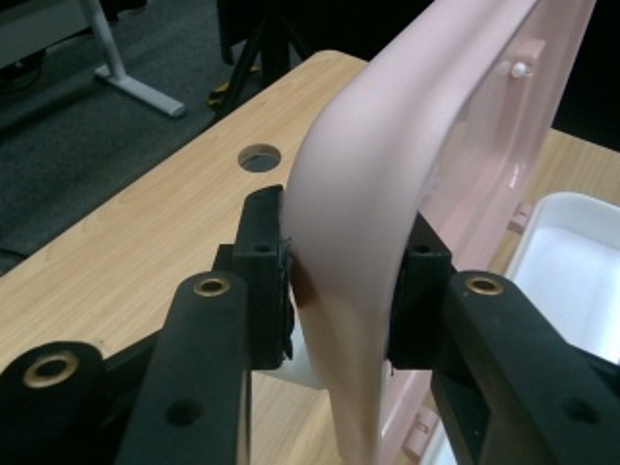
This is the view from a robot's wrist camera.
The z-distance from the camera to pixel (427,318) is 8.8 cm.
The z-distance from the camera to pixel (198,126) is 155.7 cm.
The z-distance from the camera to pixel (283,394) is 31.5 cm.
